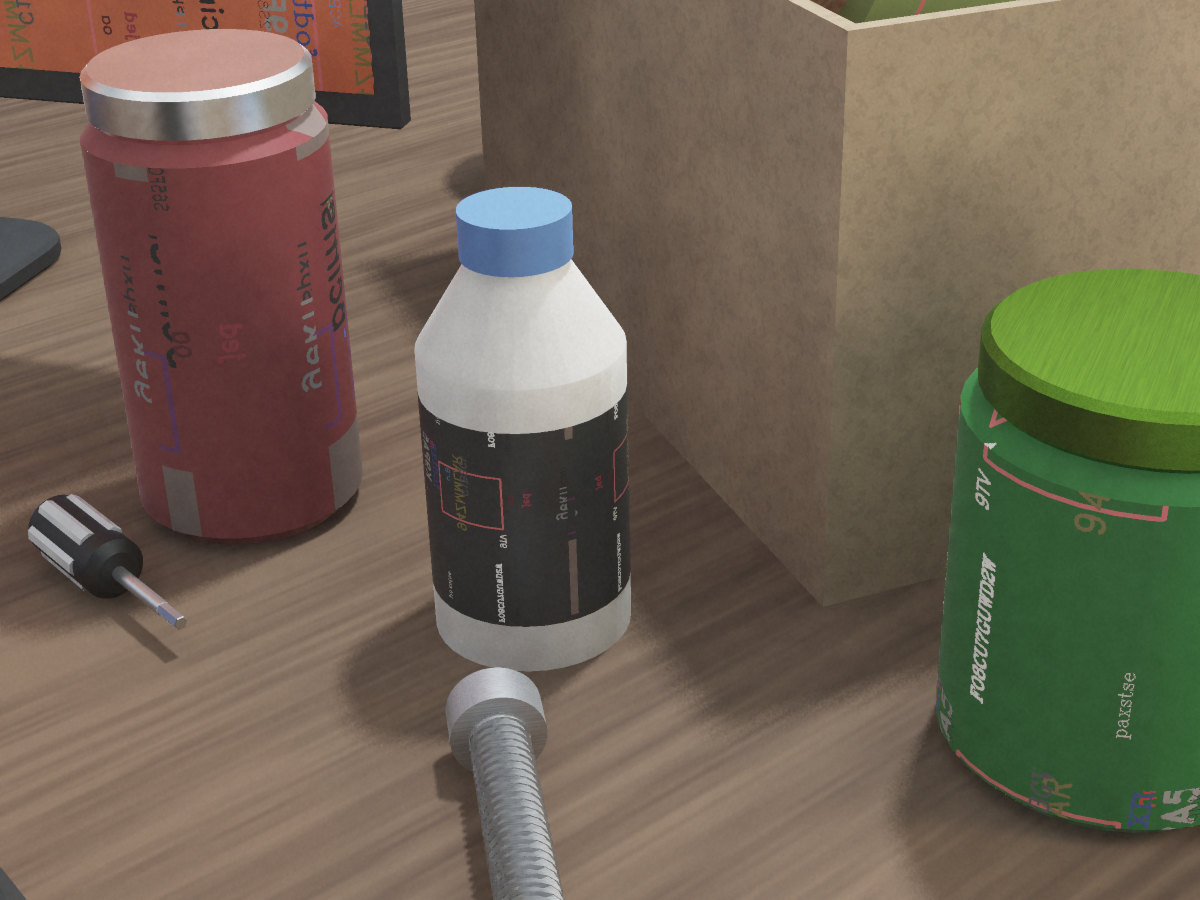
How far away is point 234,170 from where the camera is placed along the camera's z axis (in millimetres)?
503

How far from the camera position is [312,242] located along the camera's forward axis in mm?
530

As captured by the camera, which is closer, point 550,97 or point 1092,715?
point 1092,715

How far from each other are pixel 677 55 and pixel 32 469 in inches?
10.12

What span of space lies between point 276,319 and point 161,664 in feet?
0.342

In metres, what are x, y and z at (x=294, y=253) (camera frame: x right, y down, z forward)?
(-0.088, -0.057, 0.525)

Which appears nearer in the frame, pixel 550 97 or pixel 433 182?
pixel 550 97

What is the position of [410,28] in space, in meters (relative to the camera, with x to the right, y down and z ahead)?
(-0.112, -0.248, 1.069)

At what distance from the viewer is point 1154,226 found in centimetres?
51.1

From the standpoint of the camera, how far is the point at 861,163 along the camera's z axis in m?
0.465

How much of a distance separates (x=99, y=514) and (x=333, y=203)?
0.385ft

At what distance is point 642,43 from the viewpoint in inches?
22.41

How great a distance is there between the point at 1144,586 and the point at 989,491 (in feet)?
0.133

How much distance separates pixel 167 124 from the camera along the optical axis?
0.497 m

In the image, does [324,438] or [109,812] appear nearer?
[109,812]

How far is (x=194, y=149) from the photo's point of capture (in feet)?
1.645

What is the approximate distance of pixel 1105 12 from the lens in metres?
0.473
